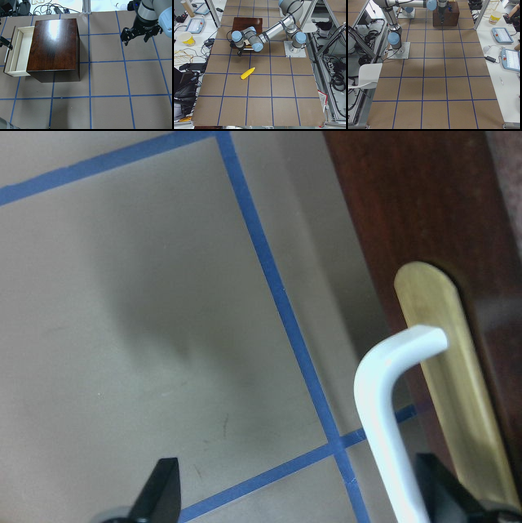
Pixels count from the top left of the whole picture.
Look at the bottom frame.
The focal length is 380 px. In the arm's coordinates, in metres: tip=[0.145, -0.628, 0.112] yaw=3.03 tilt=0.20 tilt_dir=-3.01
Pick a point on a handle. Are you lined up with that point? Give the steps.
Handle: pixel (385, 408)
Where the gripper would land: (251, 398)
Error right in the image ≈ 0.018 m
Error up in the image ≈ 0.034 m (as if seen from straight overhead; perspective puts the point's pixel below the landing spot)
Image right, in the arm's axes = (cos(yaw), sin(yaw)) = (cos(3.03), sin(3.03)) = (-0.994, 0.111)
Image up, in the arm's axes = (-sin(yaw), cos(yaw)) = (-0.111, -0.994)
Move = error right · image right + error up · image up = 0.018 · (-0.994, 0.111) + 0.034 · (-0.111, -0.994) = (-0.022, -0.032) m
New position = tip + move = (0.145, -0.628) + (-0.022, -0.032) = (0.123, -0.660) m
Length of the move = √((-0.022)² + (-0.032)²) = 0.039 m
Lined up (within 0.02 m)? 0.039 ≥ 0.02, so no
